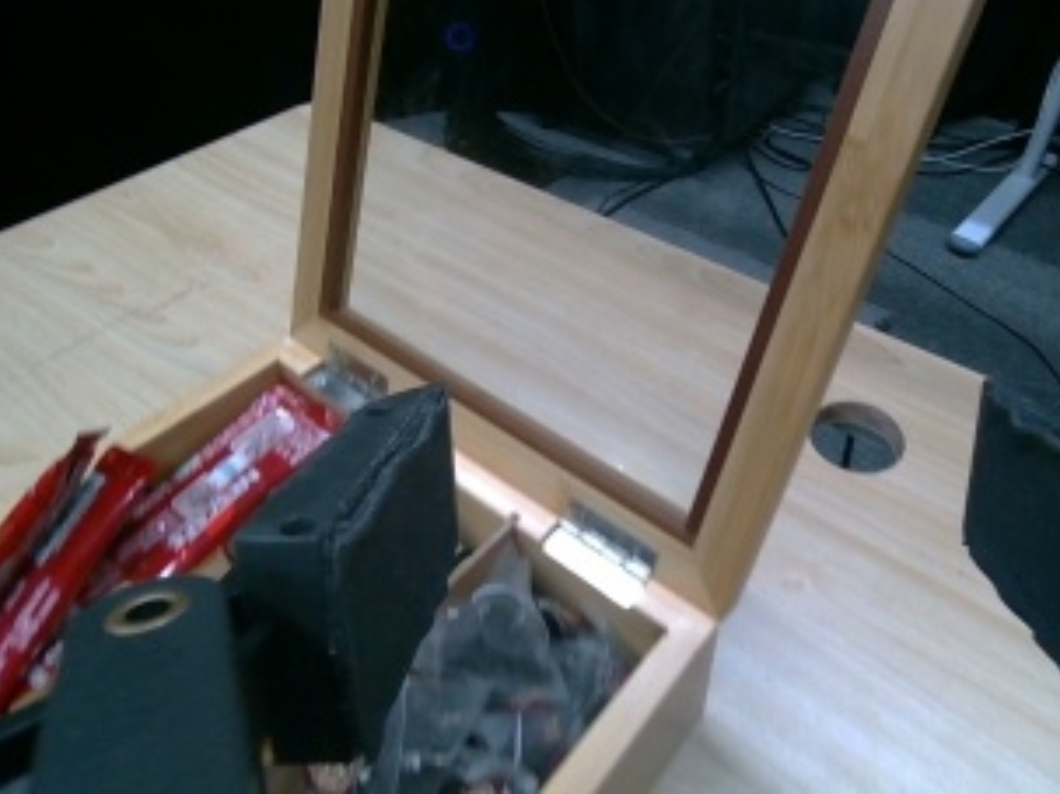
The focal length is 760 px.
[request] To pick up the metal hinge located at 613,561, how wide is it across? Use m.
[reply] Something like 0.02 m.
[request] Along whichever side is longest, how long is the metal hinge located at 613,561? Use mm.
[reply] 36 mm.
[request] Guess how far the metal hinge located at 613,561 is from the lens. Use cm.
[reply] Depth: 26 cm.
